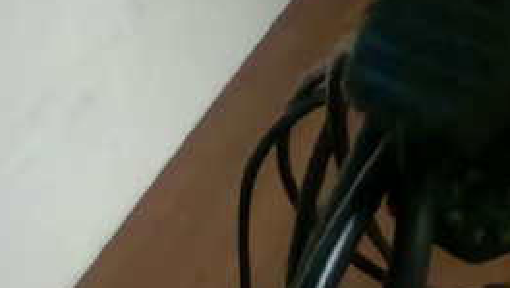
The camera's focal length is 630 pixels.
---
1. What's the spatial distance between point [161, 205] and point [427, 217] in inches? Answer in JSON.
{"value_in": 18.2}
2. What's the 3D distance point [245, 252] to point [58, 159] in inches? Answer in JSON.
{"value_in": 6.3}
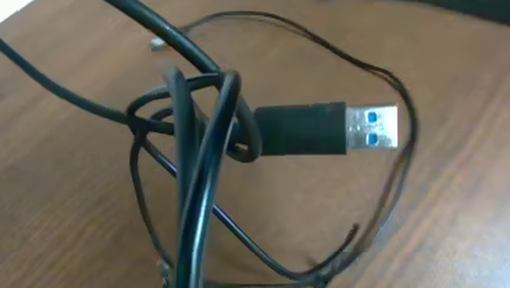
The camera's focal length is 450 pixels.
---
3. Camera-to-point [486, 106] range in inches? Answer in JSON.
{"value_in": 15.3}
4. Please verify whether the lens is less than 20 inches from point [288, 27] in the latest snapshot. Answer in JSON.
{"value": true}
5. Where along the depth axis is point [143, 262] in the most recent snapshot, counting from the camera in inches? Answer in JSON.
{"value_in": 11.8}
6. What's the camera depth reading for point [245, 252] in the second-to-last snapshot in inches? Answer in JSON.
{"value_in": 17.5}
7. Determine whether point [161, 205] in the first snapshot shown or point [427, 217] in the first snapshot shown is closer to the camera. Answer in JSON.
{"value": "point [427, 217] in the first snapshot shown"}
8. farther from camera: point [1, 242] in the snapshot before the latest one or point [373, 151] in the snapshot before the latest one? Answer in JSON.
{"value": "point [1, 242] in the snapshot before the latest one"}
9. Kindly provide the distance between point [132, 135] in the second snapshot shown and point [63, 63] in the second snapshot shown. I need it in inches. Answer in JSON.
{"value_in": 4.4}
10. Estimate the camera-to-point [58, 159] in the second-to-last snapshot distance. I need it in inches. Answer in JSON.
{"value_in": 18.8}
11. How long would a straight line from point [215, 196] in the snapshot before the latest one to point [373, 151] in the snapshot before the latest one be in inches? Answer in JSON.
{"value_in": 17.0}
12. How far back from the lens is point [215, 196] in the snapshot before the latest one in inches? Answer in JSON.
{"value_in": 19.8}
